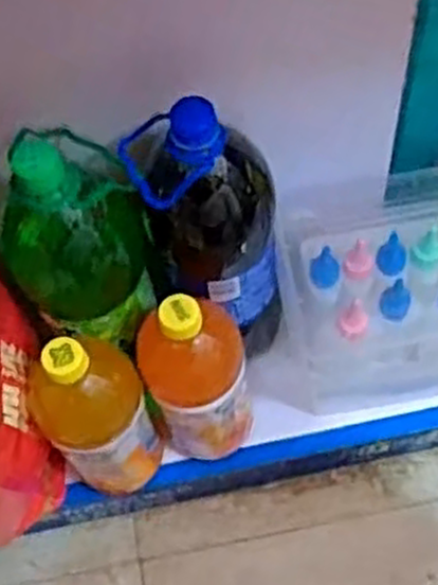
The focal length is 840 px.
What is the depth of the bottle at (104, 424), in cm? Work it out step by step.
Opposite edges: (59, 336), (127, 493)
Actual size ≈ 13.7 cm
Size in the image = √((127 − 59)² + (493 − 336)²) = 171 px
Distance from the camera = focal length × actual size / size in the image = 840 × 13.7 / 171 = 67.3 cm
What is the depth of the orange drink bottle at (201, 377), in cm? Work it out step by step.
Opposite edges: (167, 296), (233, 452)
Actual size ≈ 13.8 cm
Size in the image = √((233 − 167)² + (452 − 296)²) = 169 px
Distance from the camera = focal length × actual size / size in the image = 840 × 13.8 / 169 = 68.6 cm
